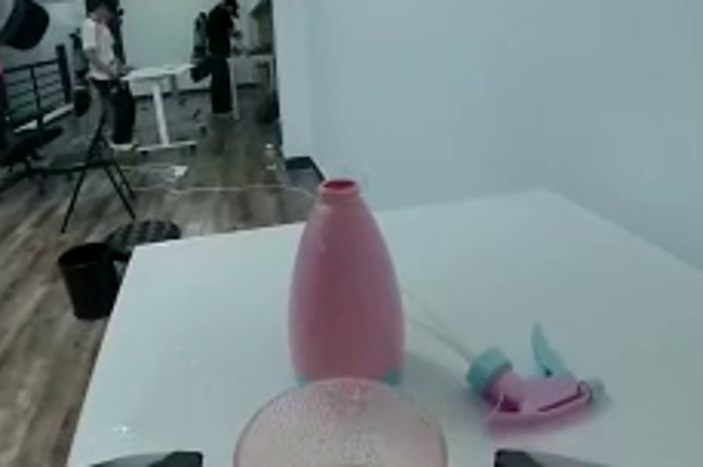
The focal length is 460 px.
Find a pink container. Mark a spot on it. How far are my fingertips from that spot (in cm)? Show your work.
Where the fingertips would meet: at (306, 450), depth: about 10.7 cm
Pink container: at (342, 327), depth: about 29.3 cm
Ahead = object depth - fingertip depth = 29.3 - 10.7 = 18.6 cm
Right of the fingertips: about 1.2 cm
Down from the fingertips: about 0.8 cm
Total distance = sqrt(ahead^2 + right^2 + down^2) = sqrt(18.6^2 + 1.2^2 + 0.8^2) = 18.7 cm
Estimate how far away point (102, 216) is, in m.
2.882
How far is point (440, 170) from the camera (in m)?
1.216
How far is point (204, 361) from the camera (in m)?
0.367
